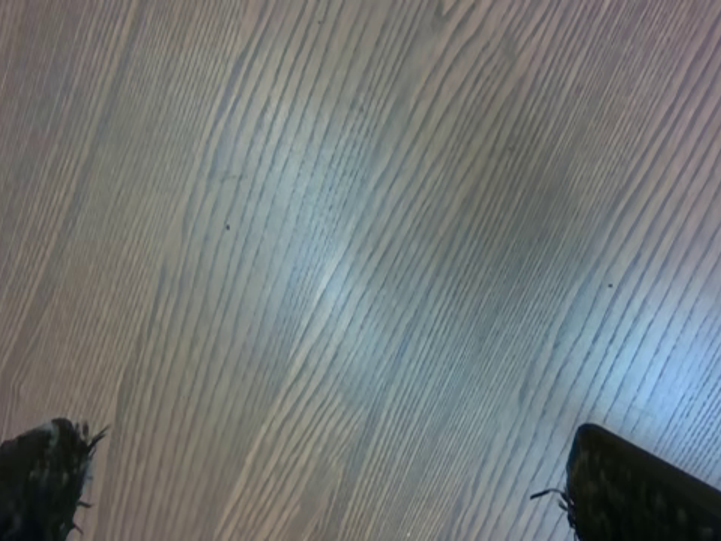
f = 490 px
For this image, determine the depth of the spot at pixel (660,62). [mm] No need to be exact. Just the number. 327
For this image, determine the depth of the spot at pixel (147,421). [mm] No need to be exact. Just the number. 392
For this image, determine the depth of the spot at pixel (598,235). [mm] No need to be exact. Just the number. 345
